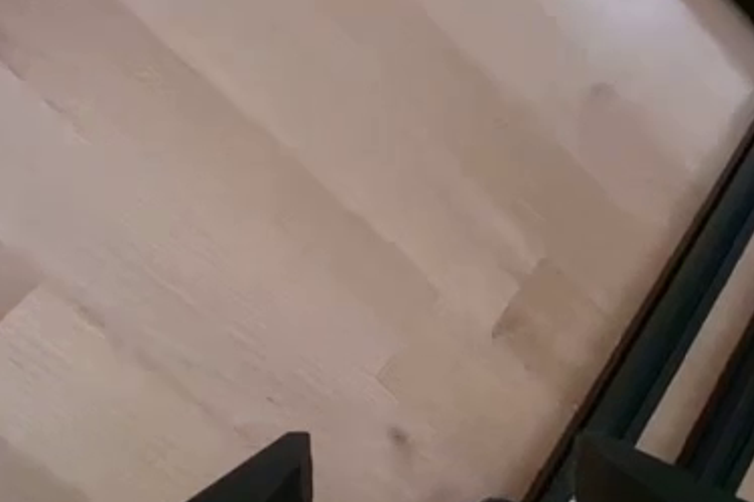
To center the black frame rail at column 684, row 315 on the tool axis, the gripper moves 12.2 cm to the right and 3.5 cm down.
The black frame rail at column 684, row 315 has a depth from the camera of 29.6 cm.
